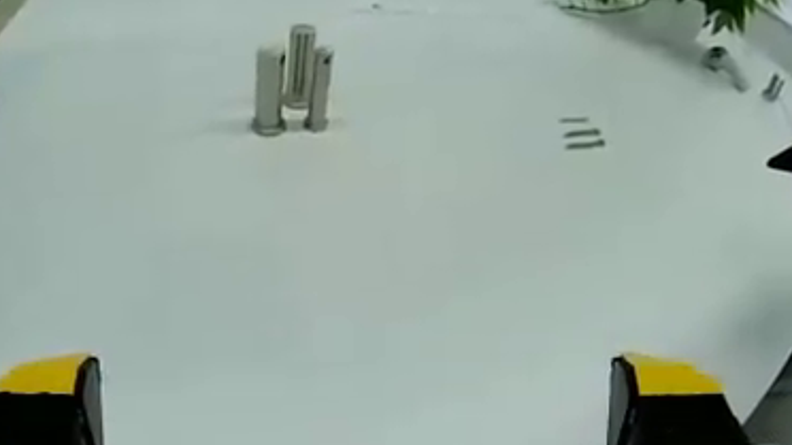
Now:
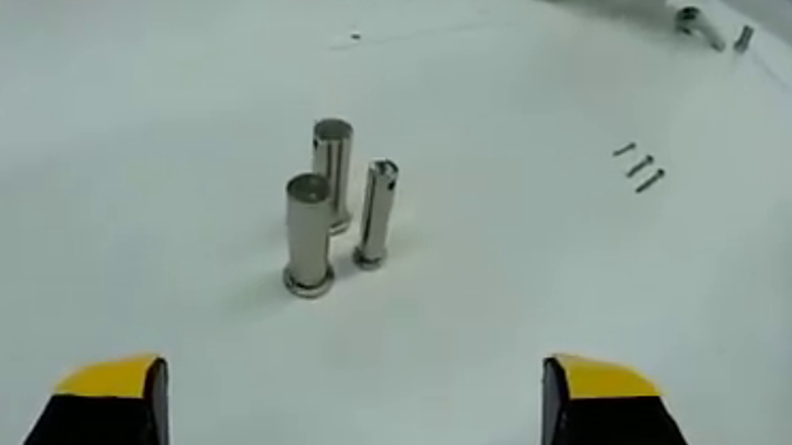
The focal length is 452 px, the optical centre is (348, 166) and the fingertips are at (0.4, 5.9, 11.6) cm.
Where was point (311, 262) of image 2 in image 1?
[268, 111]
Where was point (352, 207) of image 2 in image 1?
[307, 87]
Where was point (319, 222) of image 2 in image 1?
[276, 81]
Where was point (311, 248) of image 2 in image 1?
[269, 99]
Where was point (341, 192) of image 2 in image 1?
[305, 78]
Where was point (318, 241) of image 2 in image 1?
[274, 95]
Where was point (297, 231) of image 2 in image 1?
[261, 88]
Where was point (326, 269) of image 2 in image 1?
[279, 120]
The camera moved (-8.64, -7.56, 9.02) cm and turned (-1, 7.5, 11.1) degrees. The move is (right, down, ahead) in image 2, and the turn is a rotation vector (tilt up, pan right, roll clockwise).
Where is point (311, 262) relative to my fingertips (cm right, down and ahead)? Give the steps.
Same point in image 1: (268, 111)
Lens distortion: small
Without the rotation = (268, 111) rotated by (1, -7.5, -11.1) degrees = (195, 124)
Shift in y = 124 - 262 = -138 px
Pixels from centre = 124 - 166 = -42 px
Depth = (focal length * move down - pixels from centre * move ahead) / shift = (452 * (-7.56) - (-42) * 9.02) / (-138) = (-3417.12 - (-378.84)) / (-138) = -3038.28 / (-138) = 22.0 cm
Right of the camera = (x - centre x) * depth / focal length = (311 - 348) * 22.0 / 452 = -1.8 cm
Down from the camera = (y - centre y) * depth / focal length = (262 - 166) * 22.0 / 452 = 4.7 cm
From the fingertips = (right, down, depth) - fingertips = (-1.8, 4.7, 22.0) - (0.4, 5.9, 11.6) = (-2.2, -1.2, 10.4) cm
Between the fingers? no
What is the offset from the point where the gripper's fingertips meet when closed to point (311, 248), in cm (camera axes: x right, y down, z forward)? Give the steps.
Same point in image 1: (269, 99)
Lens distortion: small
Without the rotation = (269, 99) rotated by (1, -7.5, -11.1) degrees = (193, 111)
Shift in y = 111 - 248 = -137 px
Pixels from centre = 111 - 166 = -55 px
Depth = (focal length * move down - pixels from centre * move ahead) / shift = (452 * (-7.56) - (-55) * 9.02) / (-137) = (-3417.12 - (-496.1)) / (-137) = -2921.02 / (-137) = 21.3 cm
Right of the camera = (x - centre x) * depth / focal length = (311 - 348) * 21.3 / 452 = -1.7 cm
Down from the camera = (y - centre y) * depth / focal length = (248 - 166) * 21.3 / 452 = 3.9 cm
From the fingertips = (right, down, depth) - fingertips = (-1.7, 3.9, 21.3) - (0.4, 5.9, 11.6) = (-2.1, -2.0, 9.7) cm
Between the fingers? no
